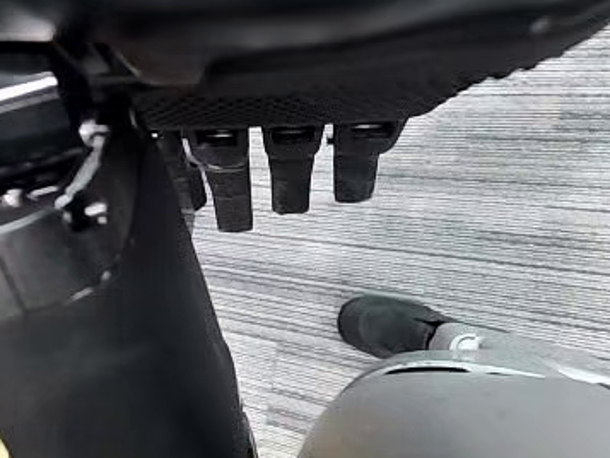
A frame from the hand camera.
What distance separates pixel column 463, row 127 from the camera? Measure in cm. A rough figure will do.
58
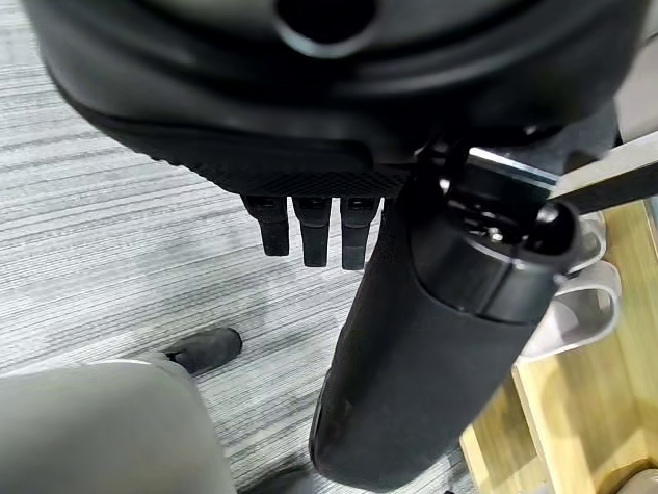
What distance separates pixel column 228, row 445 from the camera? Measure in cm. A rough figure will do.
51
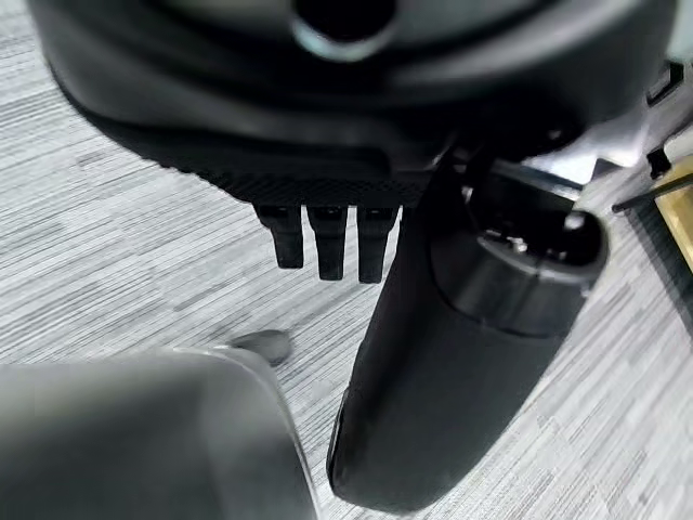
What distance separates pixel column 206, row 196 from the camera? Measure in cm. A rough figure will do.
57
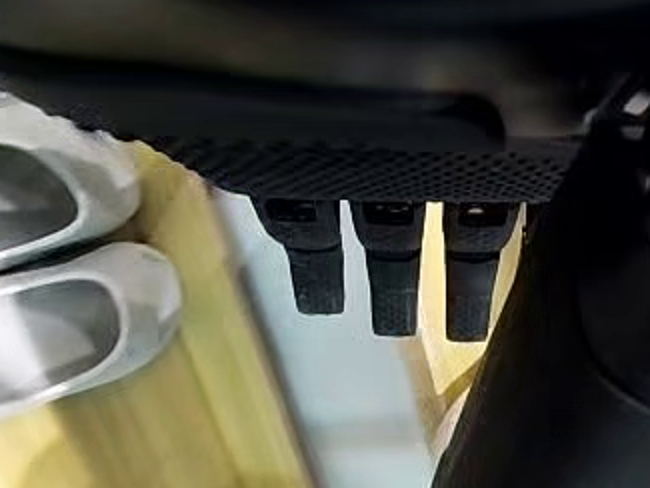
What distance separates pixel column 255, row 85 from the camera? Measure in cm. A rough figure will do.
6
